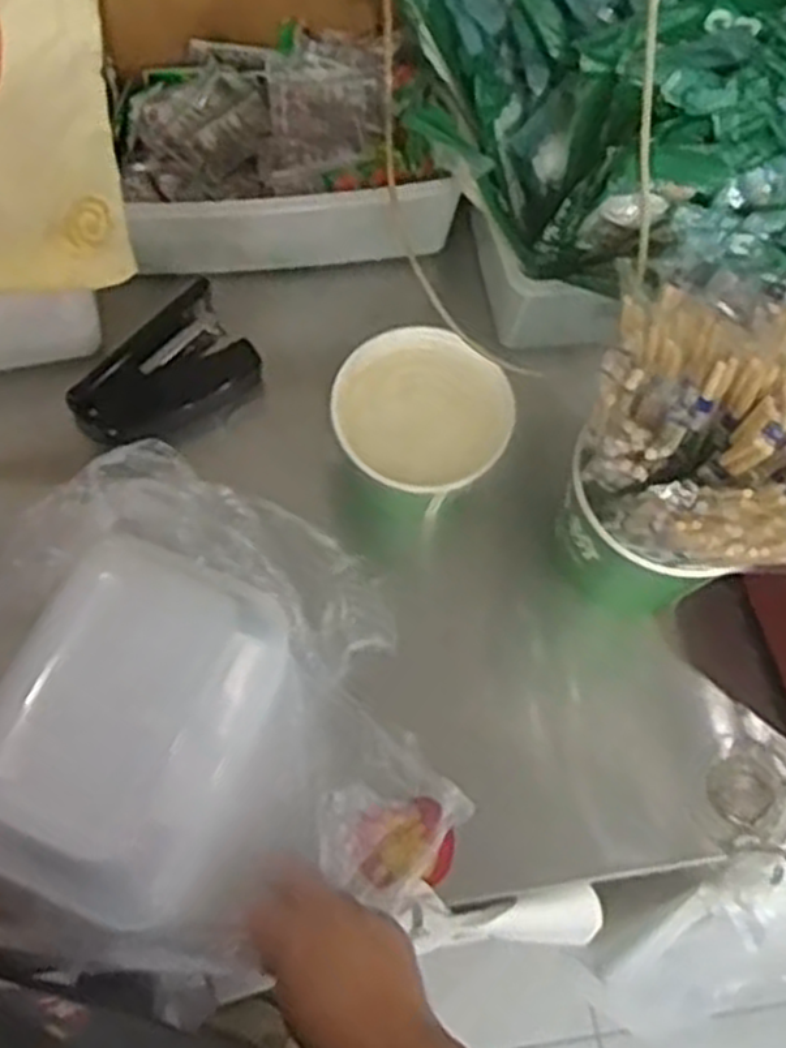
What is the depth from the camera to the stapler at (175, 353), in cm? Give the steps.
Edges: (95, 443), (226, 333)
True size across the view ~ 11.4 cm
Size in pixels = sqrt((226 - 95)**2 + (443 - 333)**2) = 171 px
Focal length ~ 1010 px
Depth = focal length * true size / size in pixels = 1010 * 11.4 / 171 = 67.3 cm
